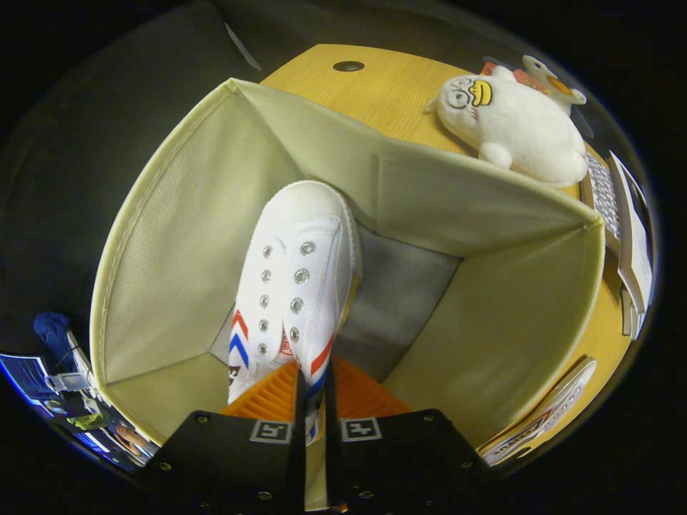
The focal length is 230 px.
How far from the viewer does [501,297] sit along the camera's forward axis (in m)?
0.11

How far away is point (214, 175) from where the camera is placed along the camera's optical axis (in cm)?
11.0

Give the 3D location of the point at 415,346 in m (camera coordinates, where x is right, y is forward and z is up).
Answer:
(0.070, 0.200, -0.095)

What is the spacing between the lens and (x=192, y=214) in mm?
111

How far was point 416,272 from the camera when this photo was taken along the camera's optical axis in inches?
8.73

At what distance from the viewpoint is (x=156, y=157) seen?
7.2 cm

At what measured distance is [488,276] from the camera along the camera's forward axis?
0.474 ft

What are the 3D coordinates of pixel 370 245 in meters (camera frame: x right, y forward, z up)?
(0.027, 0.232, 0.014)

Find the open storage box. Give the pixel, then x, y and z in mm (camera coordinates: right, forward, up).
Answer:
(173, 235), at (-94, 105, 15)

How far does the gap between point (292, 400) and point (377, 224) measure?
0.16 metres

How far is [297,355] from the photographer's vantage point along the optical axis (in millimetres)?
113

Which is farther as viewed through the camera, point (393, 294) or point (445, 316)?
point (393, 294)

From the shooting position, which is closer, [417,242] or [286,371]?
[286,371]

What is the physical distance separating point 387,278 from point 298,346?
5.30 inches

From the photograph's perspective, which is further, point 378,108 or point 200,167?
point 378,108

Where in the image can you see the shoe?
(291, 286)

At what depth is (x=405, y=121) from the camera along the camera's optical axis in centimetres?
24.9

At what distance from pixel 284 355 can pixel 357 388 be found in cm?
4.8

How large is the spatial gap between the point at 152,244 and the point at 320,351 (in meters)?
0.11
